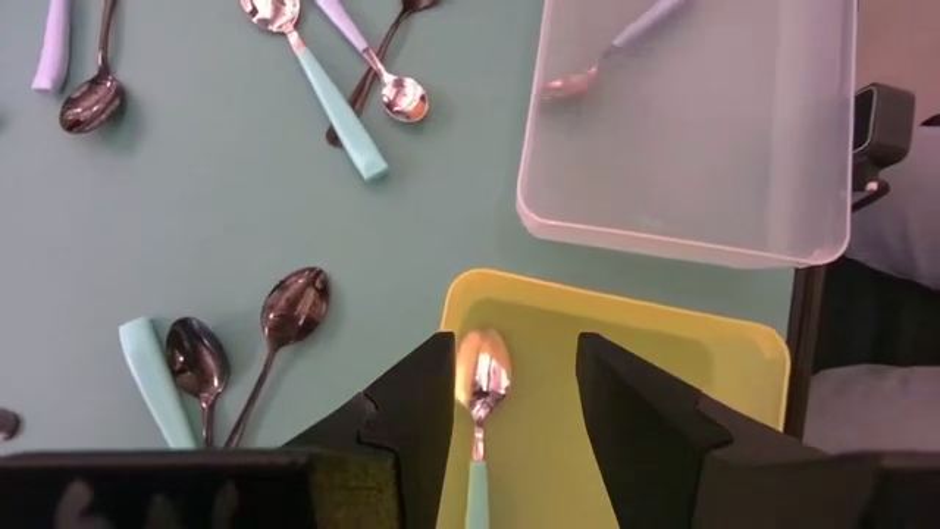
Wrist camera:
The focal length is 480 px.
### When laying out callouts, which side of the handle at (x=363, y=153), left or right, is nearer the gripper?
right

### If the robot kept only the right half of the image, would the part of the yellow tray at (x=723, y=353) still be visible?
yes

